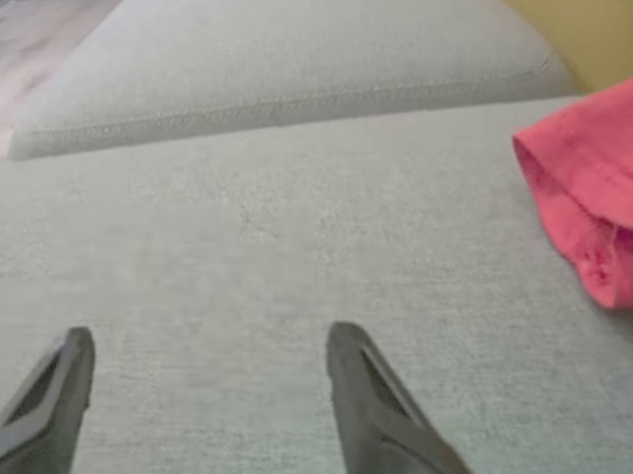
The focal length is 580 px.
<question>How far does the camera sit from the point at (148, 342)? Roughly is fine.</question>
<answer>About 19 centimetres</answer>
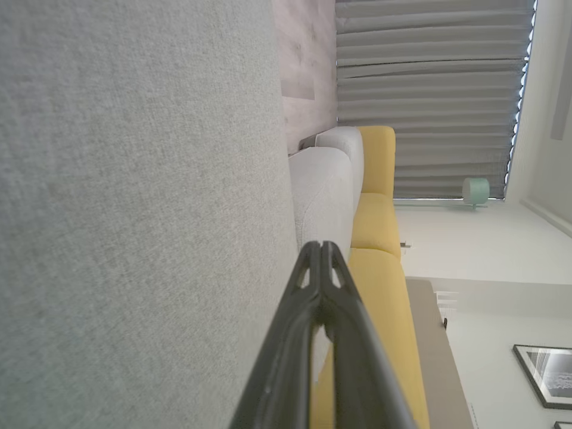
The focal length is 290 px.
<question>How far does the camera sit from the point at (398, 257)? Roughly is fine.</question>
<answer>About 170 centimetres</answer>
